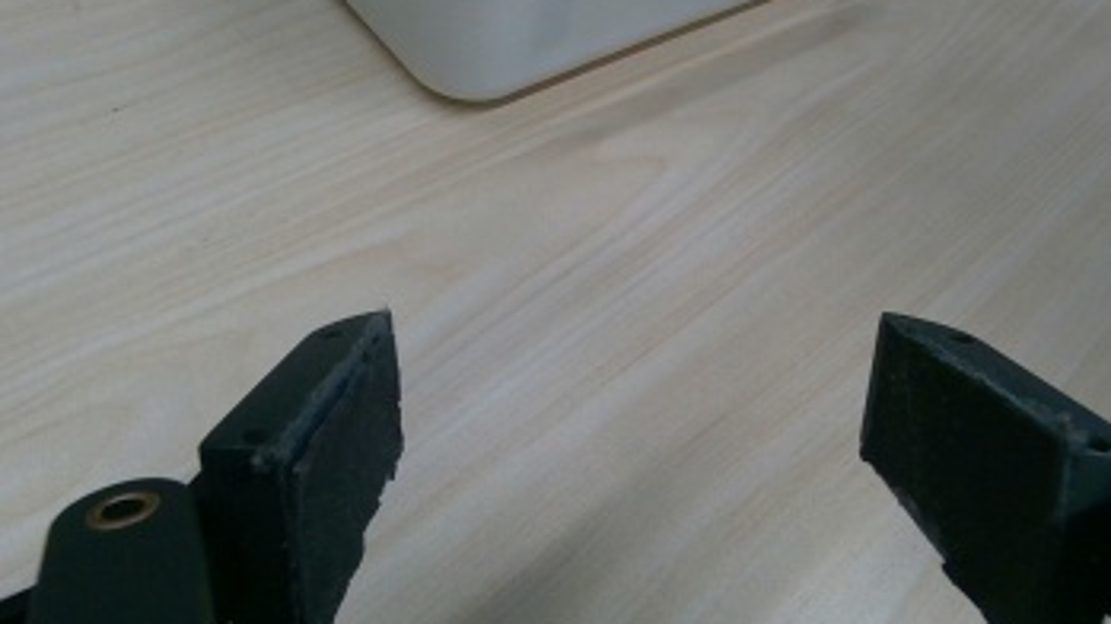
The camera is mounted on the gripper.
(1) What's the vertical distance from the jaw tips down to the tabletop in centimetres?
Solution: 5.9 centimetres
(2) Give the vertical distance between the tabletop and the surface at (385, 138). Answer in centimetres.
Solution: 0.0 centimetres
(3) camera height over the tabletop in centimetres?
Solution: 15.4 centimetres
